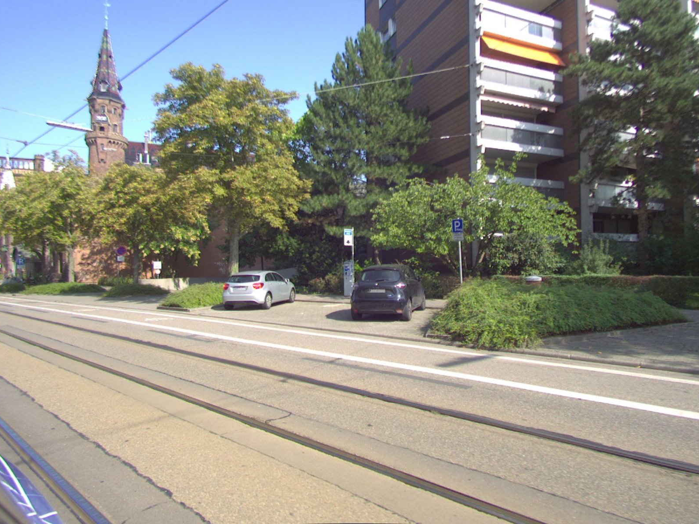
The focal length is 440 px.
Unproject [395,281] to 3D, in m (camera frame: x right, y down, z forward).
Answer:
(1.27, 0.52, 11.90)

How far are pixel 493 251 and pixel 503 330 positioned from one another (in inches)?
407

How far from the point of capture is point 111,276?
4747cm

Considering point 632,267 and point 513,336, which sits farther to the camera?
point 632,267

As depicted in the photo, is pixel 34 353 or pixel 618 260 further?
pixel 618 260

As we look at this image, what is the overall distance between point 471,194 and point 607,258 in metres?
5.87

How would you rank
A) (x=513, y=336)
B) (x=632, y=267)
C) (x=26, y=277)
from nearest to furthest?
(x=513, y=336) → (x=632, y=267) → (x=26, y=277)

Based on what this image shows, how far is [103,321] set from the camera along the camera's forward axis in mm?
14372

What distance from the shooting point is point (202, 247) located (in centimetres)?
4724

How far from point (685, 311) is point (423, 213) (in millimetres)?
10160

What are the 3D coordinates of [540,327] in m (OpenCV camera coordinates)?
(3.71, 1.24, 8.37)

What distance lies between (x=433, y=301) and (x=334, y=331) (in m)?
7.87

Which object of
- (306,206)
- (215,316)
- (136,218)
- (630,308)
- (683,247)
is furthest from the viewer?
(136,218)

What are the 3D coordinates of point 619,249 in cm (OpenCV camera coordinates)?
(1190, -51, 1898)

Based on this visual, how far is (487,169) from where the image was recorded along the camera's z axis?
1848 centimetres

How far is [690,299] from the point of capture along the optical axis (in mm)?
12431

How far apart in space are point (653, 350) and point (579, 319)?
4.85ft

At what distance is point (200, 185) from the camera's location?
18.0m

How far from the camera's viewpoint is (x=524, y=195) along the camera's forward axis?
16.1 m

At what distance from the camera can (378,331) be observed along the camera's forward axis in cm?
1045

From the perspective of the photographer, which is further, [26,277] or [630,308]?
[26,277]

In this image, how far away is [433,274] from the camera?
2122 centimetres

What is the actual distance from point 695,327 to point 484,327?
467 cm
